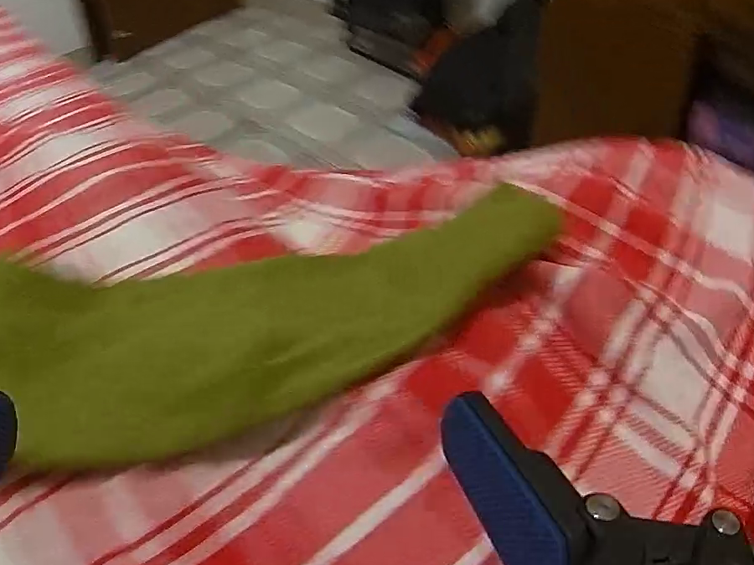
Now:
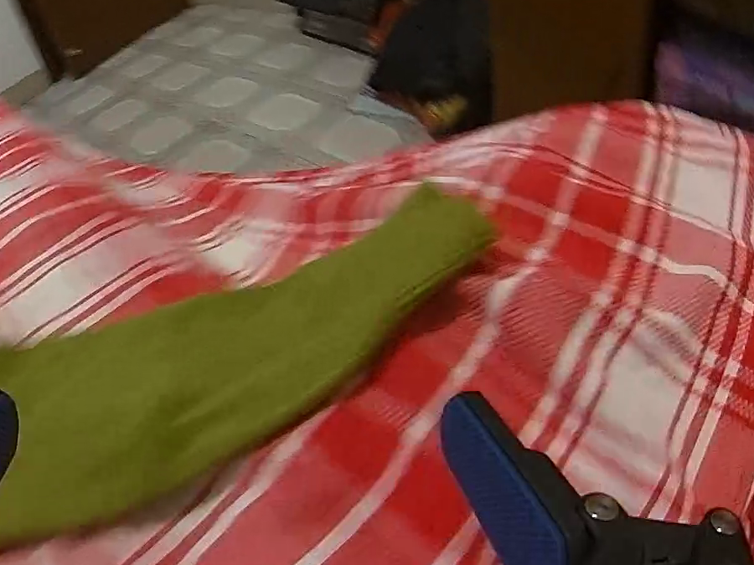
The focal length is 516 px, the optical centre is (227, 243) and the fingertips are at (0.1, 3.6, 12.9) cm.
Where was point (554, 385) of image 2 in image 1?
[605, 361]
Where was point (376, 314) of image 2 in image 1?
[456, 285]
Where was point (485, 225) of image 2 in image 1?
[553, 222]
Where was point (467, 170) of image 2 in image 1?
[532, 178]
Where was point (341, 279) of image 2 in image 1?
[424, 254]
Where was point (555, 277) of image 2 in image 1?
[607, 274]
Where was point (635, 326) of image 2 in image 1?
[673, 322]
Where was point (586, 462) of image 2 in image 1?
[630, 430]
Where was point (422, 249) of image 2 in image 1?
[498, 235]
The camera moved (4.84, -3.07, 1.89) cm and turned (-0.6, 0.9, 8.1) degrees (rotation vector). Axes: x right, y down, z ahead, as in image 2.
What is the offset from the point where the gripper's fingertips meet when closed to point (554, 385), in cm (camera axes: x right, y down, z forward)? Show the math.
Same point in image 1: (605, 361)
Lens distortion: too large to triangulate
Depth by eye ≈ 17.8 cm
Right of the camera ≈ 13.6 cm
Down from the camera ≈ 5.9 cm
From the fingertips = (right, down, depth) − fingertips = (13.6, 5.9, 17.8) − (0.1, 3.6, 12.9) = (13.5, 2.3, 4.9) cm
Would closing now pinch that exact spot? no
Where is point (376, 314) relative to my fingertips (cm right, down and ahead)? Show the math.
Same point in image 1: (456, 285)
Lens distortion: too large to triangulate
Depth by eye ≈ 22.8 cm
Right of the camera ≈ 6.8 cm
Down from the camera ≈ 3.2 cm
From the fingertips = (right, down, depth) − fingertips = (6.8, 3.2, 22.8) − (0.1, 3.6, 12.9) = (6.7, -0.4, 9.9) cm
Would closing now pinch that exact spot? no
